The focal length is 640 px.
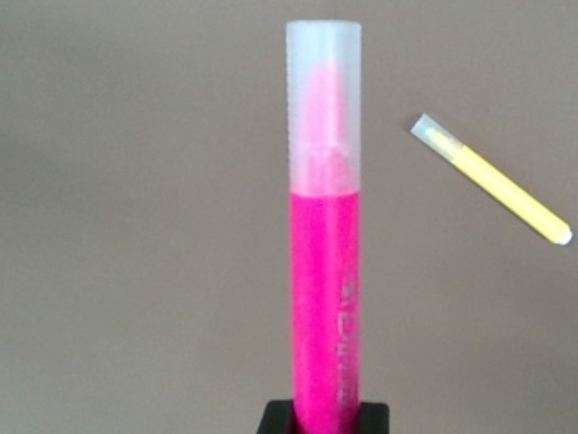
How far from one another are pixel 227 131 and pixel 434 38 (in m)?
0.155

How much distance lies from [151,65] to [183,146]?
59 millimetres

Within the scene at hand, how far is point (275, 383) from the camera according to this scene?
0.498 meters

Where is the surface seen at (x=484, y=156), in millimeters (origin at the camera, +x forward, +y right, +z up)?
(422, 133, 41)

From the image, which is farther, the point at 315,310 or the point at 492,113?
the point at 492,113

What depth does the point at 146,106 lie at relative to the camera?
0.465m

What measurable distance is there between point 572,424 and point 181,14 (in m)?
0.407

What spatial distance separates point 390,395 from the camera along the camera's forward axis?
0.481 m

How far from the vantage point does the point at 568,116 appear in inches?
15.88

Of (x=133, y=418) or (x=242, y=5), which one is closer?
(x=242, y=5)

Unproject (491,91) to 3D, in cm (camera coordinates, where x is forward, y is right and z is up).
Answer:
(41.1, 13.4, 8.3)

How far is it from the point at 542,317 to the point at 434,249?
92 mm

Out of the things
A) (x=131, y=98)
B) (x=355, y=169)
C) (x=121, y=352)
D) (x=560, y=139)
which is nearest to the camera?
(x=355, y=169)

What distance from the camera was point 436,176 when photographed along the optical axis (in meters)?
0.432

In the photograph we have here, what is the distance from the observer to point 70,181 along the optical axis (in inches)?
19.36

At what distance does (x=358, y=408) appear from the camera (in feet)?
0.498

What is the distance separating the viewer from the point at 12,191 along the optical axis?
50.4cm
